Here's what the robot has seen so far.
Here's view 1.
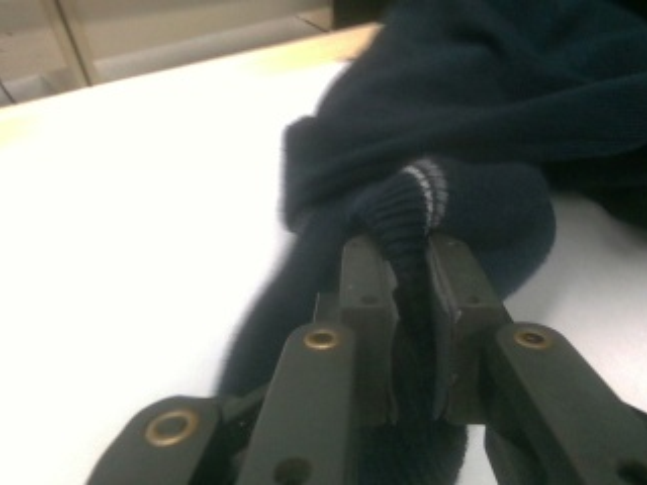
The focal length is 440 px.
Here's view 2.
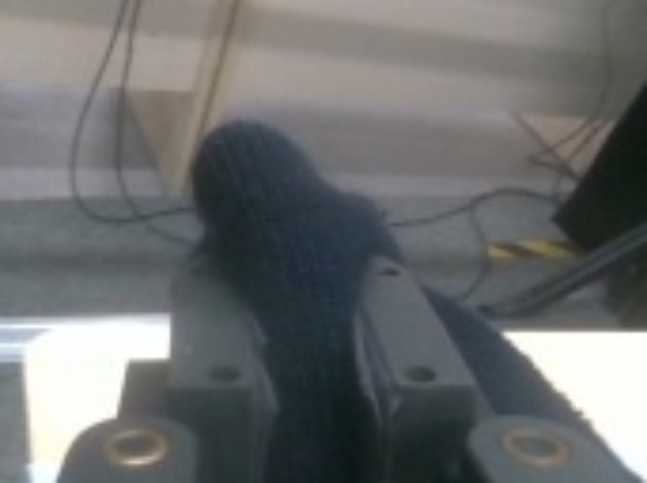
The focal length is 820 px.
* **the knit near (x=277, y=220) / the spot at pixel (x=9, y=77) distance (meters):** 1.352
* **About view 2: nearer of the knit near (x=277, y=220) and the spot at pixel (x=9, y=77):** knit near (x=277, y=220)
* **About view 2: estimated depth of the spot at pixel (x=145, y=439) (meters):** 0.072
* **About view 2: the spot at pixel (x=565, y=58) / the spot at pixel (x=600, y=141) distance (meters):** 0.479
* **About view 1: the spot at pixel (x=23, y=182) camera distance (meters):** 0.277
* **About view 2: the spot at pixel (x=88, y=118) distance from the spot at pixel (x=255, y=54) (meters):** 0.471
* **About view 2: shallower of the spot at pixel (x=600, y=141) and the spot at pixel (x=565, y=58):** spot at pixel (x=565, y=58)
